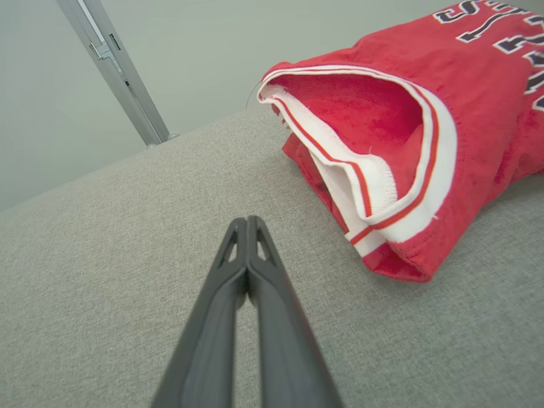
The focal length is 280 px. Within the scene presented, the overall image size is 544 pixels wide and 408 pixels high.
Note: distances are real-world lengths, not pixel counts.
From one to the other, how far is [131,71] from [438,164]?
24.02 inches

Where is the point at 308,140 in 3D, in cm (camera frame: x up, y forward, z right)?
(4.2, 19.0, 2.4)

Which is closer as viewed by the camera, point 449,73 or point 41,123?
point 449,73

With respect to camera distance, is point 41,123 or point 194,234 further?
point 41,123

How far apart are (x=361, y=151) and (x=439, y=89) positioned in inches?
2.38

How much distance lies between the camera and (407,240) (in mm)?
137

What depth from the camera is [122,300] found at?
0.643ft

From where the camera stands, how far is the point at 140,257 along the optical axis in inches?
8.68

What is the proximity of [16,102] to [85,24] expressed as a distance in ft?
0.720

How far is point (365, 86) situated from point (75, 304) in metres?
0.270

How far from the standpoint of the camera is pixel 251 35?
0.600m

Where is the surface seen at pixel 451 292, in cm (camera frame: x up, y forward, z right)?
(-4.8, 16.2, 9.7)

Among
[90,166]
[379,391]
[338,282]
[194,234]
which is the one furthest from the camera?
[90,166]

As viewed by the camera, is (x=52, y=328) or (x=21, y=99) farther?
(x=21, y=99)

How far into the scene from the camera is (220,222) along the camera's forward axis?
23.0cm

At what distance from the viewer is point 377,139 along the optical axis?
7.34 inches

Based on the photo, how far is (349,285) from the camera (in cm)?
17.4

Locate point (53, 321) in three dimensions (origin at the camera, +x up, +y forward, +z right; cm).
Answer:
(-9.2, 19.5, -17.0)

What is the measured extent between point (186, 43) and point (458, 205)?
1.962ft

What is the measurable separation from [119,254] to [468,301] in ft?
0.808

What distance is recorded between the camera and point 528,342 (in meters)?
0.139

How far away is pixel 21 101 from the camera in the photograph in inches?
19.81

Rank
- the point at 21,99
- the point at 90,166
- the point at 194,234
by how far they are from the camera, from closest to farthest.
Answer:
the point at 194,234, the point at 21,99, the point at 90,166
